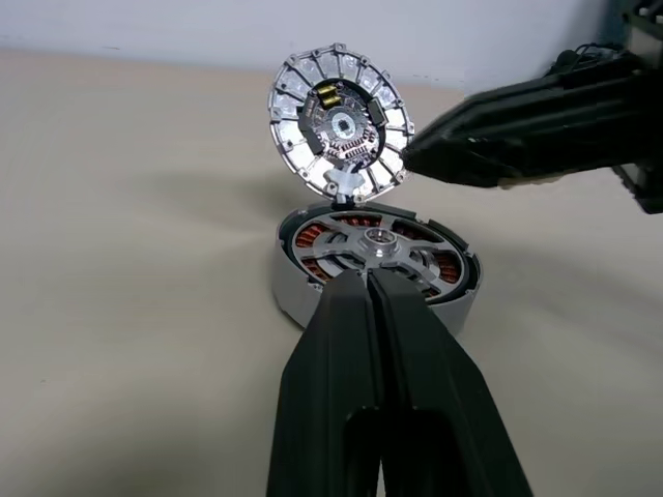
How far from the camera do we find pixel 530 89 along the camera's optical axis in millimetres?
137

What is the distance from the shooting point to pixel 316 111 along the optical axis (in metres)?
0.220

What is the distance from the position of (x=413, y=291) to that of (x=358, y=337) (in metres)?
0.018

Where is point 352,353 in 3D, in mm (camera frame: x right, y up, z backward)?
(3, -16, -66)

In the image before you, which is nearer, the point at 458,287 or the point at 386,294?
the point at 386,294

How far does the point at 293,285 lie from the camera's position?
164 mm

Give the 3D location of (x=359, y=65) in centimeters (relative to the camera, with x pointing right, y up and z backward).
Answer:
(1.6, 10.7, -23.2)

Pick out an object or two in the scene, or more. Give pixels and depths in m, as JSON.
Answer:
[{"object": "silver spoked rotor", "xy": [370, 245], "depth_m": 0.178}, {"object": "lid", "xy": [338, 128], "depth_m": 0.225}, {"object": "round motor housing", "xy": [312, 281], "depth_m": 0.159}]

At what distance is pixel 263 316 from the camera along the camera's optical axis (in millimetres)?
187

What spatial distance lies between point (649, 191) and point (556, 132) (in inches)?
1.47

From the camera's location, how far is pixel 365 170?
227mm

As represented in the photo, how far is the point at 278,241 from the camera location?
17.6 cm

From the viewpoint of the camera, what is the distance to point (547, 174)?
134 mm

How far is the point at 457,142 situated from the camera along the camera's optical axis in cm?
13.0

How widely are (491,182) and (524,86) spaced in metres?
0.036

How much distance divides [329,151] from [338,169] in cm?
1.1

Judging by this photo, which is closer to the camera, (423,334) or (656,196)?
(423,334)
